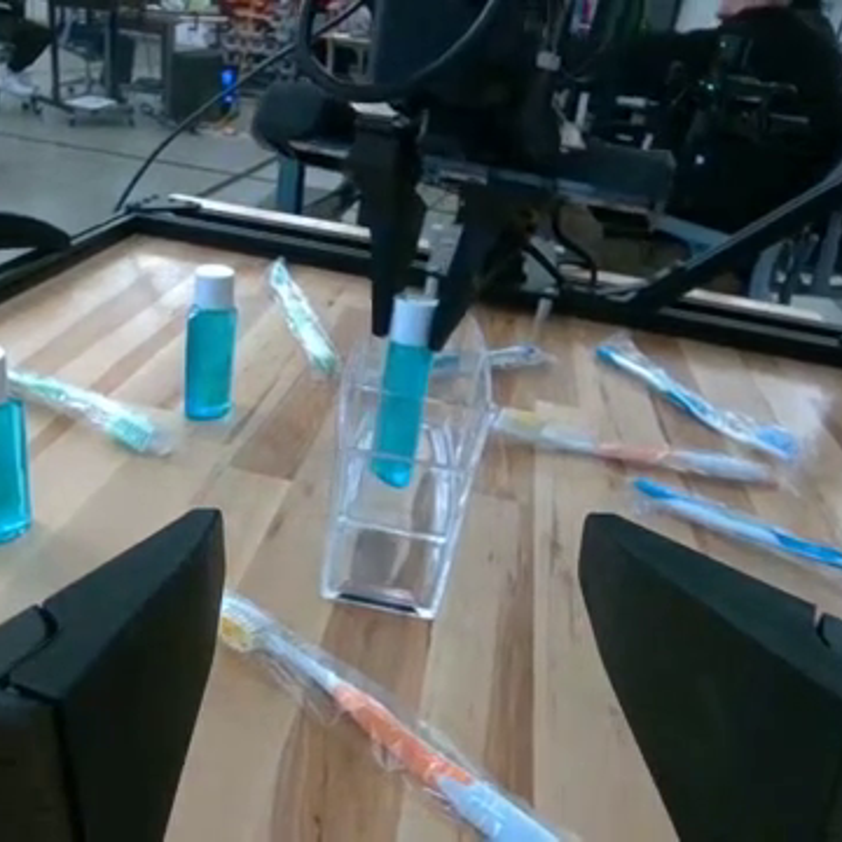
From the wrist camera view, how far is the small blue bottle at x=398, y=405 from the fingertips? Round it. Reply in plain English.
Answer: 0.24 m from the fingertips.
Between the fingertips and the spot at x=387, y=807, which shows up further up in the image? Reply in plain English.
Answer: In the image, the fingertips appear further up.
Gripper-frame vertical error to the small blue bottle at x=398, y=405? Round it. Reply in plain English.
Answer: Move 0.05 m down.
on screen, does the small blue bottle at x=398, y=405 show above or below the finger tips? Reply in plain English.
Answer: The small blue bottle at x=398, y=405 appears above the finger tips in the camera image.
